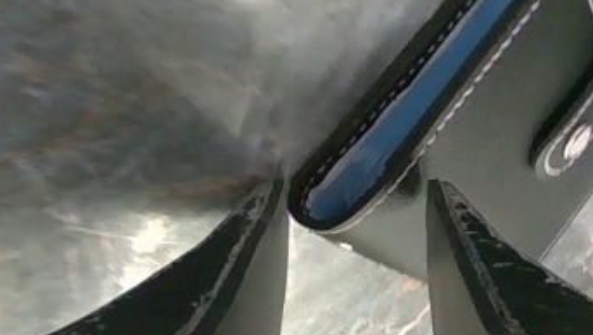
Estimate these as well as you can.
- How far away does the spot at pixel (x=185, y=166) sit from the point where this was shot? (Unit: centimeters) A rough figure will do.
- The spot at pixel (x=185, y=166) sits about 13 centimeters away.
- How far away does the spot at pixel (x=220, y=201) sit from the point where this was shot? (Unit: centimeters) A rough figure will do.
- The spot at pixel (x=220, y=201) sits about 14 centimeters away.
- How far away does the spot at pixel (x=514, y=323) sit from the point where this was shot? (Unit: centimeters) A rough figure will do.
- The spot at pixel (x=514, y=323) sits about 8 centimeters away.
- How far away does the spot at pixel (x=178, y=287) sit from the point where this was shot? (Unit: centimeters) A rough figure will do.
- The spot at pixel (x=178, y=287) sits about 9 centimeters away.
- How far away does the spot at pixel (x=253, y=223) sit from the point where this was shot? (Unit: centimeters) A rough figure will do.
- The spot at pixel (x=253, y=223) sits about 11 centimeters away.
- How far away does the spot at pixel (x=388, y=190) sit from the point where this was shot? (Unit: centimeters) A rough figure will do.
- The spot at pixel (x=388, y=190) sits about 15 centimeters away.
